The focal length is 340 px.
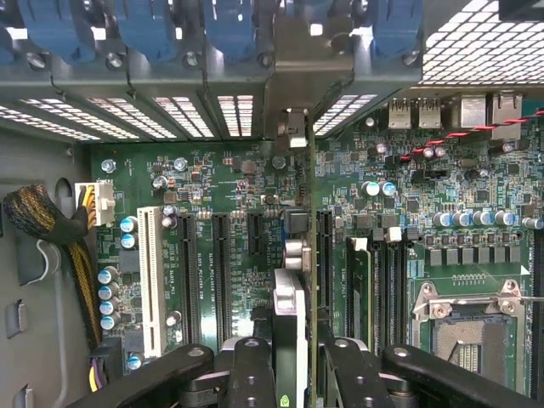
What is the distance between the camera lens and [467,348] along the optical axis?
21.4 centimetres

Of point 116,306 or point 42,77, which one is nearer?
point 42,77

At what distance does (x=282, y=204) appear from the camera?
202 mm

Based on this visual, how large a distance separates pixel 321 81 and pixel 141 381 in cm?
9.5

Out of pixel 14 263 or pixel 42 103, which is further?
pixel 14 263

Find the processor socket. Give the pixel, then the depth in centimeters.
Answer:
(472, 319), 21.3 centimeters

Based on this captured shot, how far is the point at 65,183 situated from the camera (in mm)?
183

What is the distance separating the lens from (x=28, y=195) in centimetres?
13.0

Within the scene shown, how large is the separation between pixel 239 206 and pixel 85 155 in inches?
3.75

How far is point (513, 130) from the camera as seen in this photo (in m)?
0.180

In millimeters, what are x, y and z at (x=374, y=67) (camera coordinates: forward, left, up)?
(93, -29, 39)

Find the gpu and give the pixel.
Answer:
(291, 310)

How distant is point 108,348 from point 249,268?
93 mm

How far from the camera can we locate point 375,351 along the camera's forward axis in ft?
0.685

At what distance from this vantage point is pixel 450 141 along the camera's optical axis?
0.678 feet

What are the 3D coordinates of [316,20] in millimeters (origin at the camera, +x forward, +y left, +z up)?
(85, -12, 48)

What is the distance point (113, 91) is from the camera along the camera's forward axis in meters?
0.096

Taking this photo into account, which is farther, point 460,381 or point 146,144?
point 146,144

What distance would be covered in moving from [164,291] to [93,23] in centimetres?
15.2
